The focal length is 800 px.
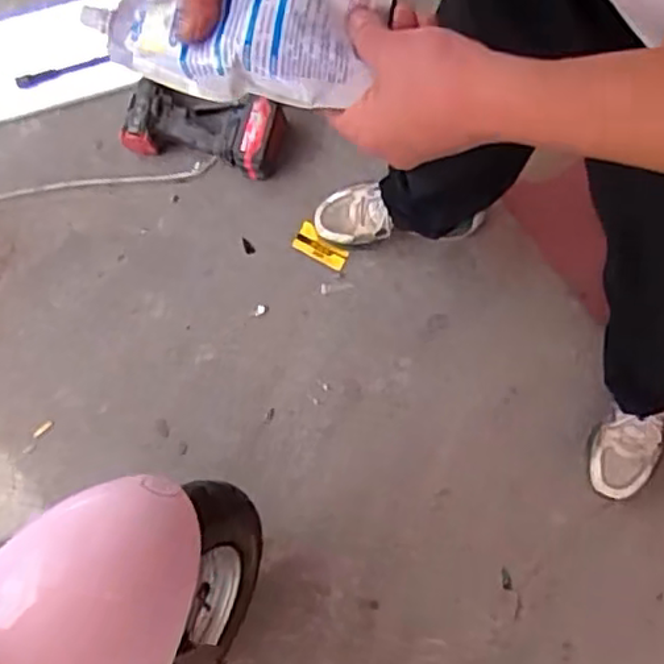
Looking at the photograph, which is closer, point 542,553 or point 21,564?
point 21,564

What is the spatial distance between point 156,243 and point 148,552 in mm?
567

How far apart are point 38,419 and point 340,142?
0.619 meters

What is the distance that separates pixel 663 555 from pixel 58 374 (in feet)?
3.056

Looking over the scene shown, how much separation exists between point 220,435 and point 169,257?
0.288 metres

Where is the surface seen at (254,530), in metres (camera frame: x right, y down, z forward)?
(-0.101, 0.259, 1.055)

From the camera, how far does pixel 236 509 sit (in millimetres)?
1015

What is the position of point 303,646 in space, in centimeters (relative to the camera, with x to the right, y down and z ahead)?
(-4.0, 45.0, 115.5)

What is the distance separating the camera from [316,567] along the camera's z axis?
3.872ft

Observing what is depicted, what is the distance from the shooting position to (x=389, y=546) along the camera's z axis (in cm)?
117.9

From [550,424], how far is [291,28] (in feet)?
2.758

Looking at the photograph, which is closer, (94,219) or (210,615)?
(210,615)

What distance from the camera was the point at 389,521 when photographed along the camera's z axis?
3.890 ft

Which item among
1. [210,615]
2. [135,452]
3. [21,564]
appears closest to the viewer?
[21,564]

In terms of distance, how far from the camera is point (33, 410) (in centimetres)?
121.8

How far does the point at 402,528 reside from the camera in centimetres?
118.1

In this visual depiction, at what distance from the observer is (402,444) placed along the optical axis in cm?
119.5

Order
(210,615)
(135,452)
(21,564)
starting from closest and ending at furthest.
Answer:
(21,564)
(210,615)
(135,452)

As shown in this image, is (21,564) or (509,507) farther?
(509,507)

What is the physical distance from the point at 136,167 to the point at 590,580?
916mm

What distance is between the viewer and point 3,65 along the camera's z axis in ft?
4.078

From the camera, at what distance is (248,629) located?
3.795 ft

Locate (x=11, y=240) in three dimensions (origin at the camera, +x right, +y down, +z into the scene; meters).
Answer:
(-0.492, -0.141, 1.248)
